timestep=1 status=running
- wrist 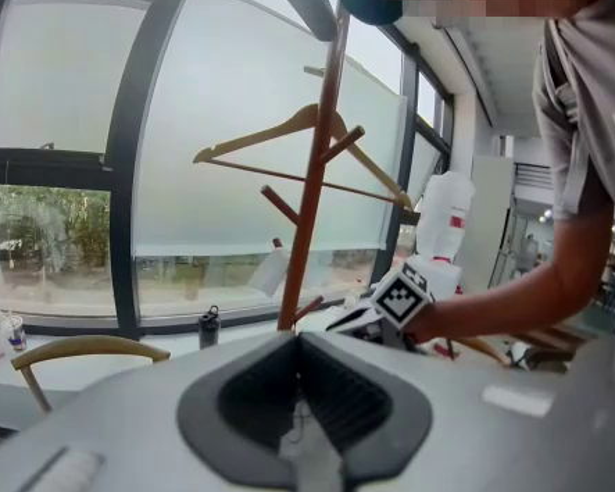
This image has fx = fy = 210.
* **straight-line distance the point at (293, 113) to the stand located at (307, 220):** 86.2 centimeters.
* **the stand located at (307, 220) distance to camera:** 37.4 centimeters.
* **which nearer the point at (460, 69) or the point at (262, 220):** The point at (262, 220).
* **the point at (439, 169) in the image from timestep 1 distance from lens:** 203.1 centimeters.
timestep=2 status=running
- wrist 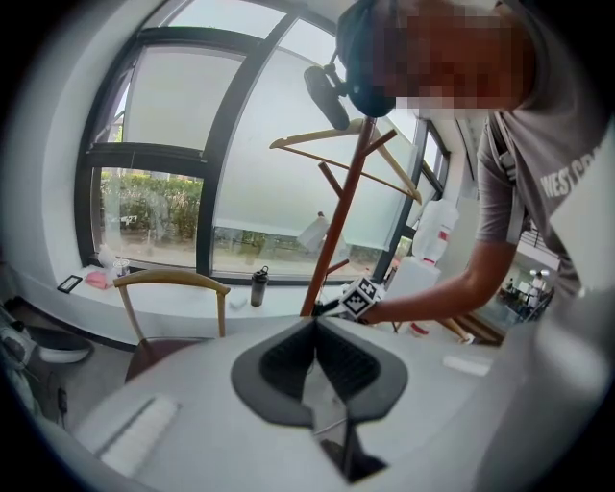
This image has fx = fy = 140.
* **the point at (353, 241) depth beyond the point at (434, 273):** 48.6 centimeters.
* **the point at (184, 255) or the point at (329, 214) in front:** The point at (184, 255).
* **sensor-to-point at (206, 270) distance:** 72.0 centimeters.
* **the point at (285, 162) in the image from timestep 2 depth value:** 81.5 centimeters.
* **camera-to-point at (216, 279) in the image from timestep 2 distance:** 82.2 centimeters.
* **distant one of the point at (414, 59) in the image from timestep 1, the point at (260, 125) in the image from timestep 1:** The point at (414, 59) in the image from timestep 1.
